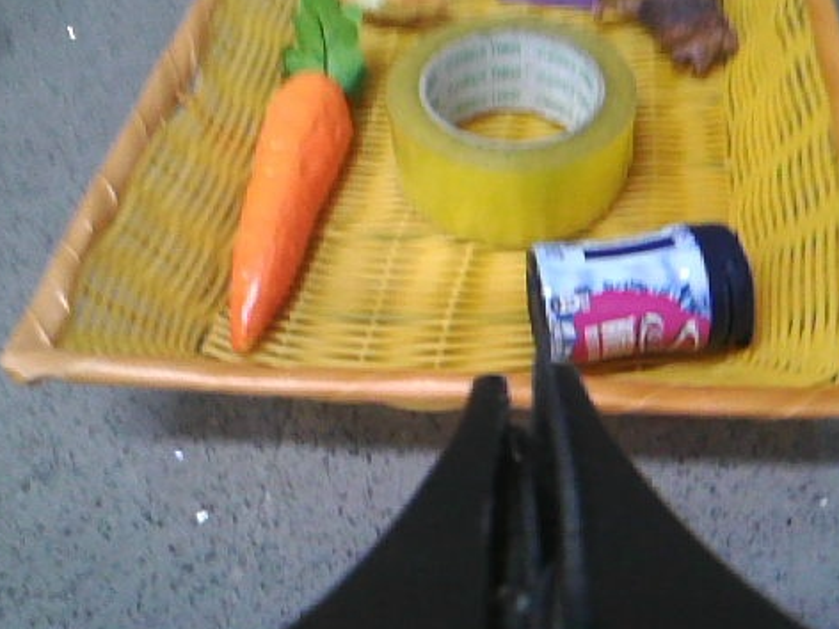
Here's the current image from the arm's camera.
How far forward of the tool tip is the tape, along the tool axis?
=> ~23.7 cm
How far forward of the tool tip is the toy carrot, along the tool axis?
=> ~27.9 cm
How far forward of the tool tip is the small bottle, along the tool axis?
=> ~18.4 cm
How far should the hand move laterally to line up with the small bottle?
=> 5.2 cm right
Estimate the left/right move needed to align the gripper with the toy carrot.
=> 9.7 cm left
